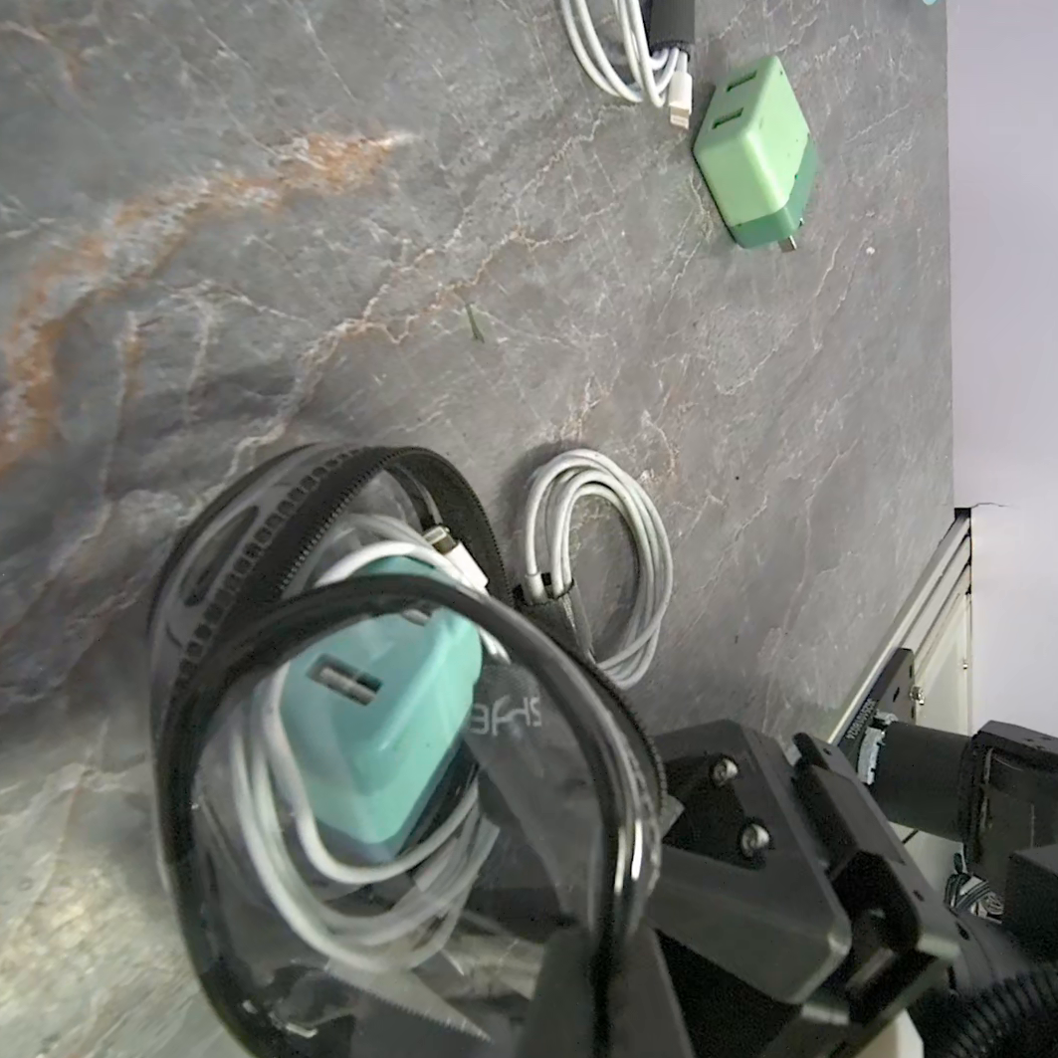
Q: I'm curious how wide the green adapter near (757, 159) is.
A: roughly 4.5 centimeters
